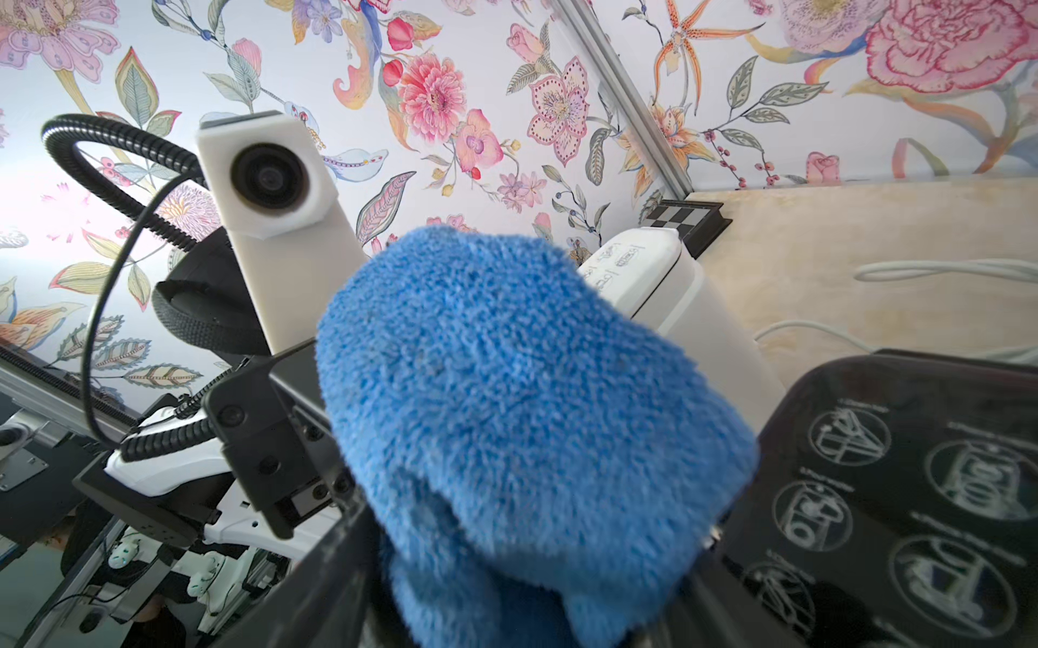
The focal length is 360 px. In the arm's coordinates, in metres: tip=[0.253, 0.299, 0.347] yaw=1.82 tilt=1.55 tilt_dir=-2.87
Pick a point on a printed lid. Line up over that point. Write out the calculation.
Printed lid: at (927, 477)
Where the gripper would land: below the picture
Gap right in the picture ~ 0.096 m
Gap up in the picture ~ 0.020 m
Picture right, in the arm's axes = (cos(yaw), sin(yaw)) = (cos(1.82), sin(1.82)) = (-0.247, 0.969)
Picture up, in the arm's axes = (-sin(yaw), cos(yaw)) = (-0.969, -0.247)
Move = gap right * picture right + gap up * picture up = 0.096 * (-0.247, 0.969) + 0.020 * (-0.969, -0.247) = (-0.043, 0.088) m
New position = tip + move = (0.253, 0.299) + (-0.043, 0.088) = (0.210, 0.387) m
Length of the move = sqrt((-0.043)**2 + 0.088**2) = 0.098 m
Lined up before the move (within 0.02 m)? 0.098 >= 0.02, so no
